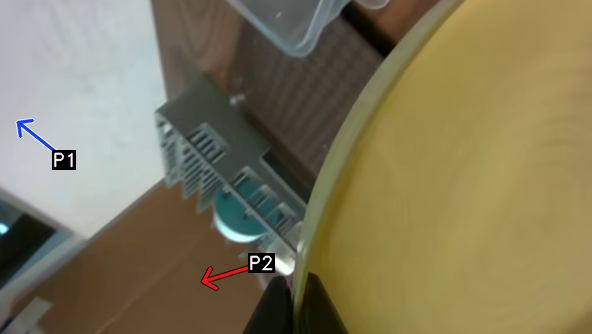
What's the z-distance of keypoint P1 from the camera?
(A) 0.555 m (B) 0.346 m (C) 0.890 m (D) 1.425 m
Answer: A
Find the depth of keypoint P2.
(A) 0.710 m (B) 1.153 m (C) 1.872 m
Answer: B
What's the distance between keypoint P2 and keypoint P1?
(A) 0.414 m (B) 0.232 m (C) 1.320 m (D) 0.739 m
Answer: D
